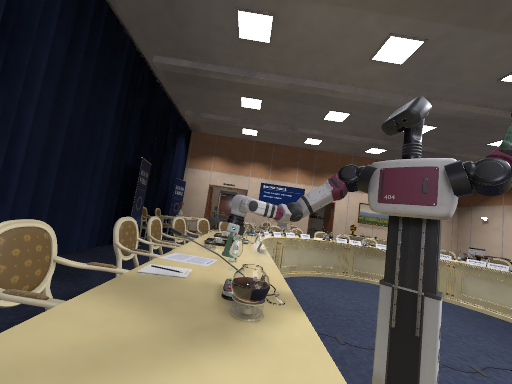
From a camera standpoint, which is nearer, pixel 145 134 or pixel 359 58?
pixel 359 58

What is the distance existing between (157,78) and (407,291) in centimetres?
707.7

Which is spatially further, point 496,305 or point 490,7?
point 496,305

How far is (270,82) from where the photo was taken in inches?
213.73

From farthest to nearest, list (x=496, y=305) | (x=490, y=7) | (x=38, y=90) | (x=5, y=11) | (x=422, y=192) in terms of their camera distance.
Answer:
1. (x=496, y=305)
2. (x=490, y=7)
3. (x=38, y=90)
4. (x=5, y=11)
5. (x=422, y=192)

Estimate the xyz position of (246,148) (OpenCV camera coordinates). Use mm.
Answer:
(-423, -1938, 10208)

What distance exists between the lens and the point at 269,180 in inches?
397.82

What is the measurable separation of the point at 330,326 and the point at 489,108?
6638mm

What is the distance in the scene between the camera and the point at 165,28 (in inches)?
174.13

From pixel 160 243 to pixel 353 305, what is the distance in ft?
9.173

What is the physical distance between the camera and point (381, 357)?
92.9 cm

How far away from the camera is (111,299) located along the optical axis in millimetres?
701

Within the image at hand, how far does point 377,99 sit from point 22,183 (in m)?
6.804

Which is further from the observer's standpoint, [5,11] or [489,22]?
[489,22]

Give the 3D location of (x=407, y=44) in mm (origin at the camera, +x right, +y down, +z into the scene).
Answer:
(2634, -2564, 3984)

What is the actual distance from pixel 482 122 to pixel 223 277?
8369mm

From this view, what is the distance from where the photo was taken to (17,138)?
9.179 feet

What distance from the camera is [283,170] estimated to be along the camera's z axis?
10.183m

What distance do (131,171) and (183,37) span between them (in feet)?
10.398

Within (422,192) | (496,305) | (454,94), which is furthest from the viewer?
(454,94)

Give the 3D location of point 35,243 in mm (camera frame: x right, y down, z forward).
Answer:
(-1082, 253, 1124)

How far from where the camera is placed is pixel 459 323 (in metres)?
3.167

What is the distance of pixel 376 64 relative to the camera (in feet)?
15.065
